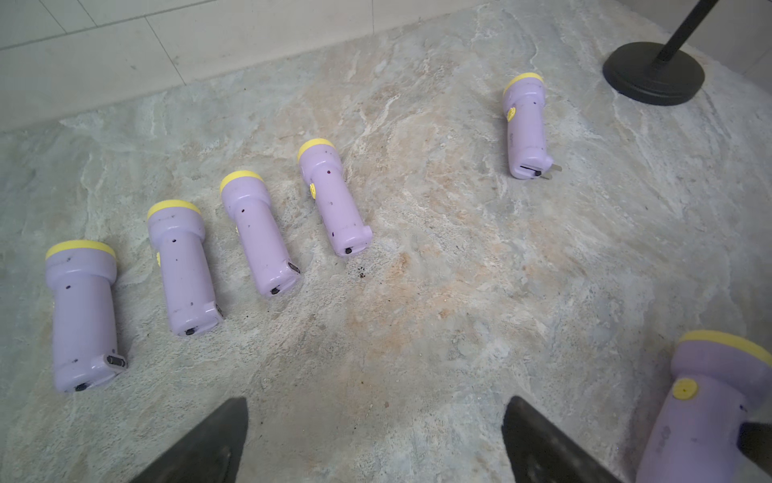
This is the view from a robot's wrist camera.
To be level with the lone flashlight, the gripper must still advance 0.26 meters.
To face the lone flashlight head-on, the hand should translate 0.16 meters to the right and 0.07 meters up.
